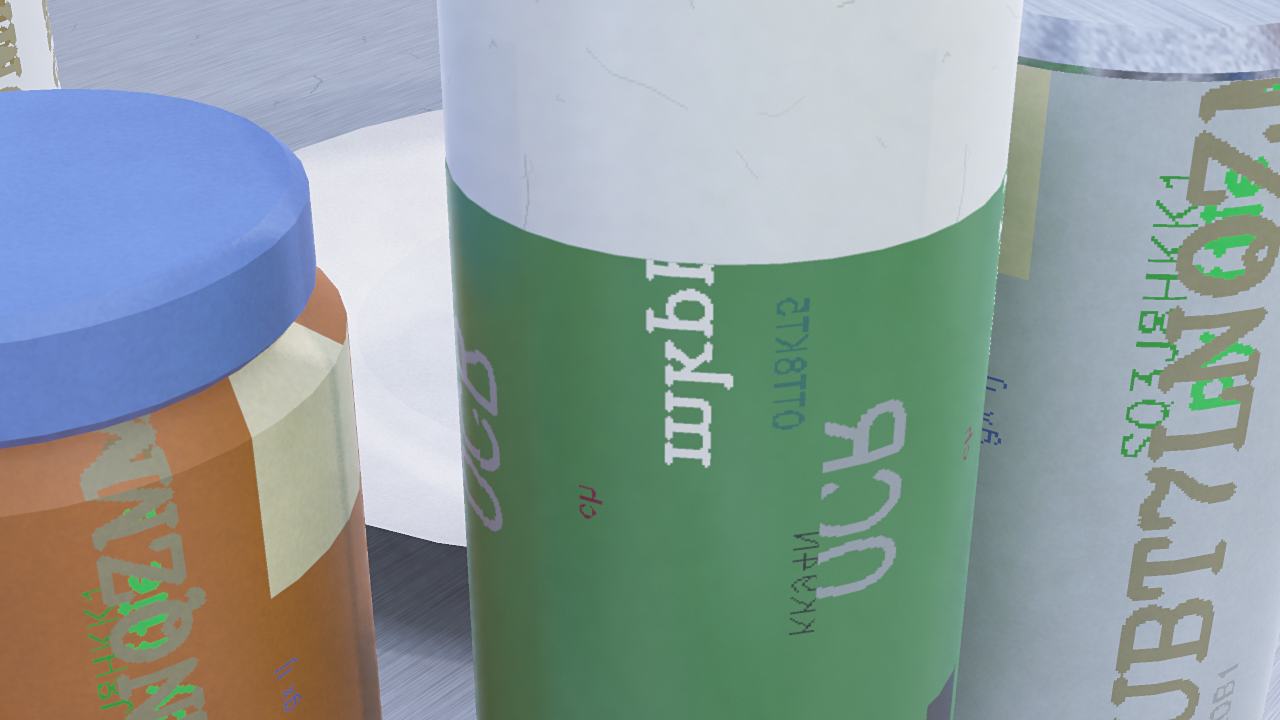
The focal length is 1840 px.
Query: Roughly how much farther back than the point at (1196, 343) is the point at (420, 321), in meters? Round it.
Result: ~0.18 m
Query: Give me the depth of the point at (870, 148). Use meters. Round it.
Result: ~0.17 m
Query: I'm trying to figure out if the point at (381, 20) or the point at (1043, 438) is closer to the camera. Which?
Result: the point at (1043, 438)
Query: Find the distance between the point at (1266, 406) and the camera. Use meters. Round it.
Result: ~0.23 m
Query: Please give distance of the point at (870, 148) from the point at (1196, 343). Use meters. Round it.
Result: ~0.07 m
